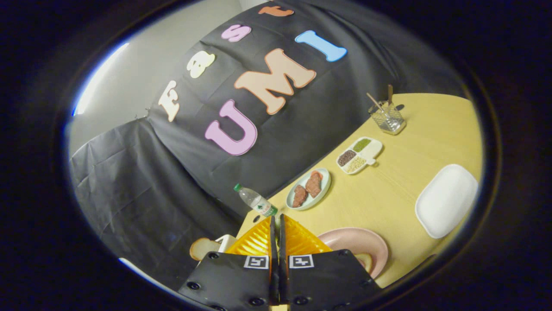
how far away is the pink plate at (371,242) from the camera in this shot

17.2 centimeters

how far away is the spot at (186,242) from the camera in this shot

62.4 centimeters

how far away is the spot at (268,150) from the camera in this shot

81.9 centimeters

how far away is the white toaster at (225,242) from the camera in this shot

27.1 centimeters

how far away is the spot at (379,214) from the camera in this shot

22.4 centimeters

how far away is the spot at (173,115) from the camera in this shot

77.1 centimeters

